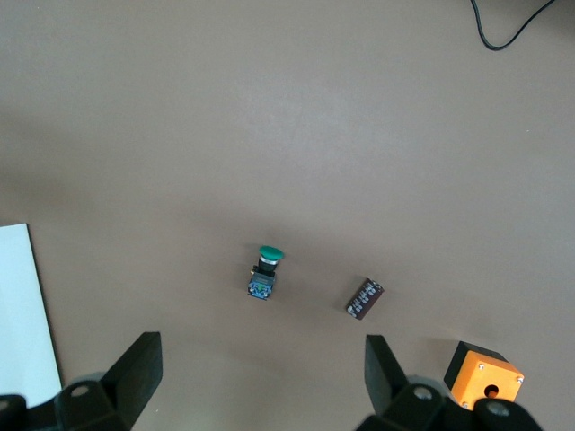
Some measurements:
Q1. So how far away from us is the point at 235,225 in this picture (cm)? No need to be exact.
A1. 56 centimeters

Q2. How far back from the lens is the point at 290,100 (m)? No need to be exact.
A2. 0.53 meters

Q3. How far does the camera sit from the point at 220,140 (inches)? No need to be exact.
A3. 21 inches

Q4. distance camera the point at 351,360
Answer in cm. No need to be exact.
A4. 58 centimeters

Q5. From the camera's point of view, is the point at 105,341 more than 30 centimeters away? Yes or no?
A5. yes

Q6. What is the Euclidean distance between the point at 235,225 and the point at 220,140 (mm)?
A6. 136 millimeters

